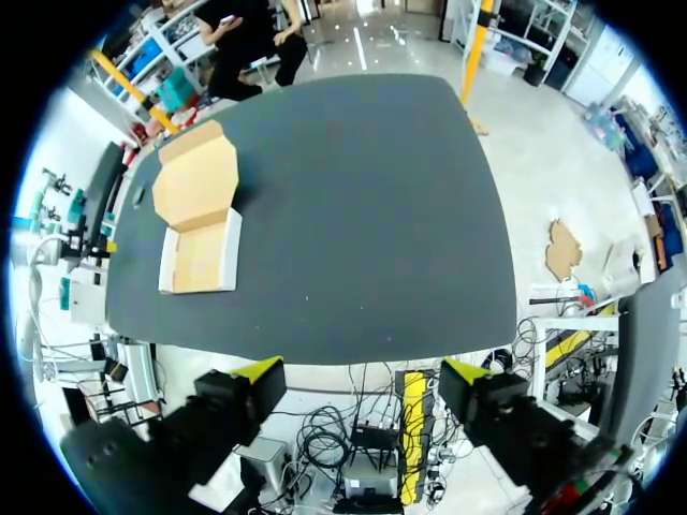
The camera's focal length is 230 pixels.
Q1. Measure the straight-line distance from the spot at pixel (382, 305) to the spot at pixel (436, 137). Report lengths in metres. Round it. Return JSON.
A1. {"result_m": 0.35}

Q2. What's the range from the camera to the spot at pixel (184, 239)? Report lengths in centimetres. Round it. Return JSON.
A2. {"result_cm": 39}

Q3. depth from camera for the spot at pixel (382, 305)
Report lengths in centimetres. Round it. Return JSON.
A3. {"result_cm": 33}

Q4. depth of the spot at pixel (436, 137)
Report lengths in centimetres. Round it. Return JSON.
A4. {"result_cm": 38}

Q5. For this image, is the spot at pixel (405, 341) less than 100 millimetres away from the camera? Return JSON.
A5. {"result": false}

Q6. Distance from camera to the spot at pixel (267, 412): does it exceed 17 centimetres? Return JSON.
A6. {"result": false}

